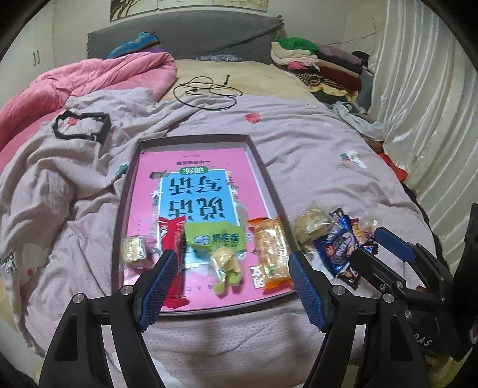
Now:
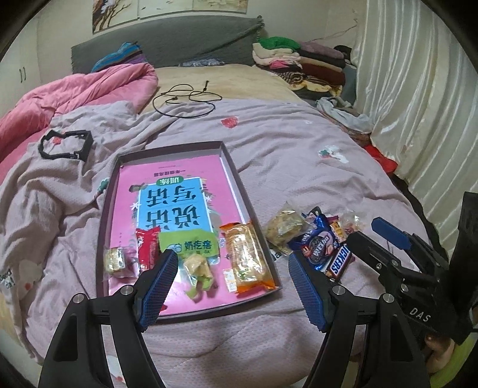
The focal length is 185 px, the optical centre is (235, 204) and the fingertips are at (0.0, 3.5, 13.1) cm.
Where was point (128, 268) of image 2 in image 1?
[148, 259]
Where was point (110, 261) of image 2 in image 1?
[129, 251]
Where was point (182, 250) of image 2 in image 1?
[210, 242]
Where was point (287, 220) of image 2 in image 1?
[315, 218]
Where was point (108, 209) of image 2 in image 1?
[127, 194]
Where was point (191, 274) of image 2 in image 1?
[220, 268]
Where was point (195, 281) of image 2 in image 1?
[224, 276]
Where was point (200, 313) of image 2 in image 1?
[224, 309]
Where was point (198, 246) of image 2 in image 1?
[226, 240]
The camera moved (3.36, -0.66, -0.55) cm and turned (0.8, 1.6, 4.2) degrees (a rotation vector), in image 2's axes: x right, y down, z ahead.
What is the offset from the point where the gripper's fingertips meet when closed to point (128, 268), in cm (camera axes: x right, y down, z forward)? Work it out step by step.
Same point in image 1: (148, 259)
Lens distortion: too large to triangulate
Depth ≈ 19.7 cm
Right of the camera ≈ -13.6 cm
Down from the camera ≈ 8.2 cm
Offset = (right, down, depth) - fingertips = (-13.6, 8.2, 19.7) - (0.0, 3.5, 13.1) = (-13.6, 4.7, 6.6) cm
Between the fingers? no
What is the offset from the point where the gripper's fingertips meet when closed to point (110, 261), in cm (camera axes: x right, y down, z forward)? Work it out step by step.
Same point in image 1: (129, 251)
Lens distortion: too large to triangulate
Depth ≈ 18.9 cm
Right of the camera ≈ -15.9 cm
Down from the camera ≈ 7.3 cm
Offset = (right, down, depth) - fingertips = (-15.9, 7.3, 18.9) - (0.0, 3.5, 13.1) = (-15.9, 3.8, 5.8) cm
Between the fingers? no
